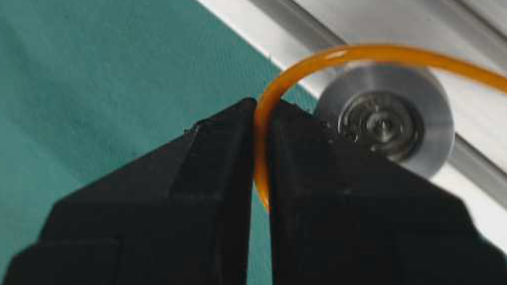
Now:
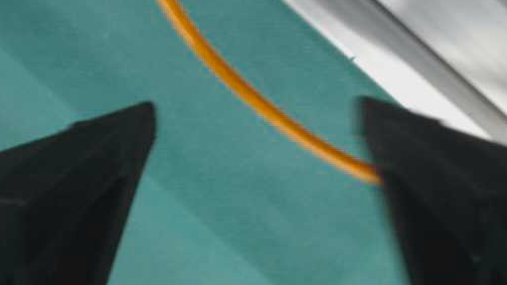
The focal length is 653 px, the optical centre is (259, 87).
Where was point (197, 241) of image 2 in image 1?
out of view
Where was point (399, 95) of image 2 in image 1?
out of view
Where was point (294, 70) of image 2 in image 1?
hidden
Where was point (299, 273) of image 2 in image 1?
out of view
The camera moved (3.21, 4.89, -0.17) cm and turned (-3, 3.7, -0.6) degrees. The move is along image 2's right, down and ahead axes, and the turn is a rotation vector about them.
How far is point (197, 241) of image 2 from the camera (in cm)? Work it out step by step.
Same point in image 1: out of view, so can't triangulate
Estimated depth ≈ 25.5 cm
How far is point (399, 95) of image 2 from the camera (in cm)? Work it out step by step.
Same point in image 1: out of view, so can't triangulate
Estimated depth ≈ 19.8 cm
